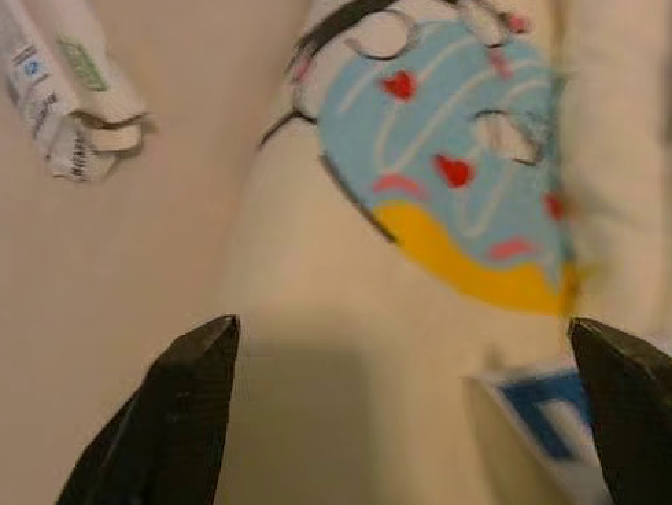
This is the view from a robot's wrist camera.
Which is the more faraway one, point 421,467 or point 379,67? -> point 379,67
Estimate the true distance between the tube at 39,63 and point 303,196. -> 0.110 metres
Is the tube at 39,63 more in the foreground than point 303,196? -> no
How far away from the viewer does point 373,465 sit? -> 0.126 metres
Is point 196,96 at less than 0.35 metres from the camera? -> yes
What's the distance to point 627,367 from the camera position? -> 0.085 metres
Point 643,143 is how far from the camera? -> 0.193 metres
